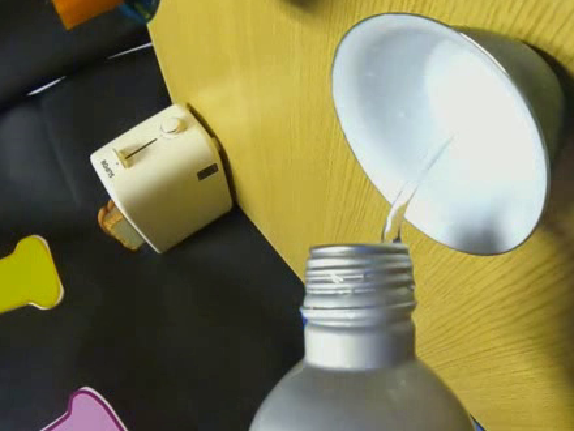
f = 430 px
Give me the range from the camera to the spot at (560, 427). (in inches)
8.6
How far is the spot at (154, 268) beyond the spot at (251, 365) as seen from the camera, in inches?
4.0
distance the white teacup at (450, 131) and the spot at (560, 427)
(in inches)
10.6
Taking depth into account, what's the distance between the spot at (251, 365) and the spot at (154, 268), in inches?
9.0
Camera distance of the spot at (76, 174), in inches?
27.7
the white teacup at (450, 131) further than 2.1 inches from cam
yes
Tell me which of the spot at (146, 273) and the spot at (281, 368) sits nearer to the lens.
spot at (281, 368)
